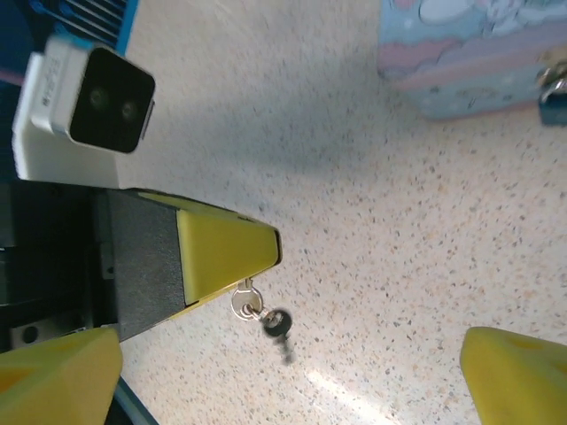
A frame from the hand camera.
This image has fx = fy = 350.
<question>Give me the direct distance from the spot at pixel [162, 286] to the tin @ [461, 53]. (Unit: m)</question>
<answer>0.176 m</answer>
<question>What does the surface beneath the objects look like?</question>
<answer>It is a pale, smooth surface covered in small dark and brownish speckles.</answer>
<question>Estimate how far from the lens the spot at pixel [389, 374] is. (Unit: m)</question>
<answer>0.244 m</answer>
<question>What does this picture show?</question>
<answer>A yellow and black gripper holds a key ring with a small dark item hanging from it, above a pale speckled surface with a pastel box nearby.</answer>
<question>Which one is closer to the lens, the spot at pixel [283, 243] or the tin @ [461, 53], in this image?</question>
<answer>the tin @ [461, 53]</answer>
<question>I want to know how far the spot at pixel [234, 376] is from the camera. (Unit: m)</question>
<answer>0.339 m</answer>
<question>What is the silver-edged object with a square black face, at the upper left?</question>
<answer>It looks like a small camera module with two lenses.</answer>
